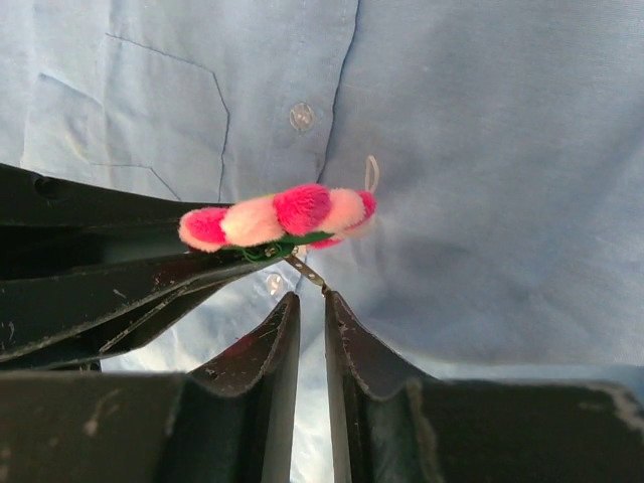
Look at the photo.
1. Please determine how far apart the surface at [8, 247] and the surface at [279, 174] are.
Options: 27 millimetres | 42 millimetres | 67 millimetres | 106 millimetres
106 millimetres
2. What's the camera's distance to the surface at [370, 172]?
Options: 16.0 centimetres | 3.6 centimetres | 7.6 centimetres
16.0 centimetres
